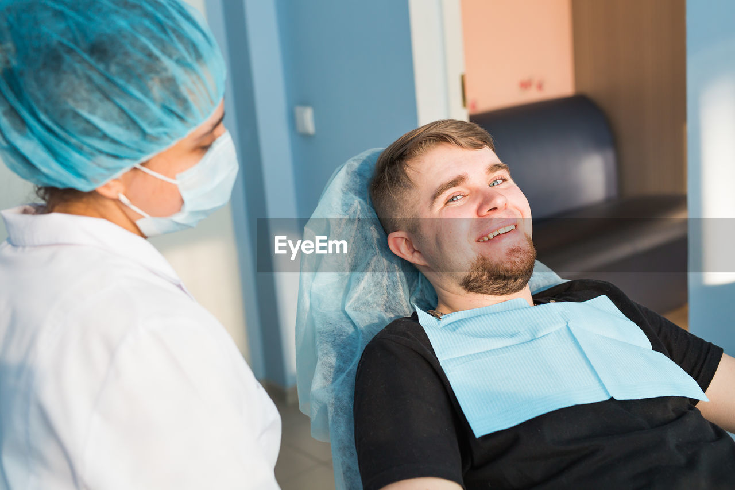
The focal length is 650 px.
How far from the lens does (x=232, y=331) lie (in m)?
2.90

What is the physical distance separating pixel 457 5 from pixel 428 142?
3.14 feet

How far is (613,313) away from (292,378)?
1.79 metres

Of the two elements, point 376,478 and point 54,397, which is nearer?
point 54,397

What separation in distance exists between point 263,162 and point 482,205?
4.99ft

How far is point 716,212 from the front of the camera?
170 centimetres

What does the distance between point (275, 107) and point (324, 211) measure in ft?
4.65

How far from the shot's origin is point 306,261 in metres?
1.43

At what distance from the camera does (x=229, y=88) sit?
2730 mm

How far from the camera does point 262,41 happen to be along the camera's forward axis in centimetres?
262

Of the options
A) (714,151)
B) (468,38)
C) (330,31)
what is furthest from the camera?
(468,38)

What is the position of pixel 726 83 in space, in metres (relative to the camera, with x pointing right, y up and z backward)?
(0.89, 0.40, -1.62)

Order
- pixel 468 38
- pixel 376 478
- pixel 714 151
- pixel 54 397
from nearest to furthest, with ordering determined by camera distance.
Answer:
pixel 54 397 < pixel 376 478 < pixel 714 151 < pixel 468 38

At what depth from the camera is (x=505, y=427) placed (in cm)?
110

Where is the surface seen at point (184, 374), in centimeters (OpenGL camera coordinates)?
(-21, -15, -76)

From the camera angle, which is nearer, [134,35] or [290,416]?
[134,35]

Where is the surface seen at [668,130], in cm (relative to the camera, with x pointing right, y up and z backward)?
(165, 63, -357)

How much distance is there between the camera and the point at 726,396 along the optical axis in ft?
4.42

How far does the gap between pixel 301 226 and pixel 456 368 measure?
177cm

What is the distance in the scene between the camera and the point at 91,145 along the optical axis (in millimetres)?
842

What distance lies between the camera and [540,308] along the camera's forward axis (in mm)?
1310

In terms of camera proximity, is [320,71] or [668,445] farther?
[320,71]

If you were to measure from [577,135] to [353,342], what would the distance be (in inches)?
97.6
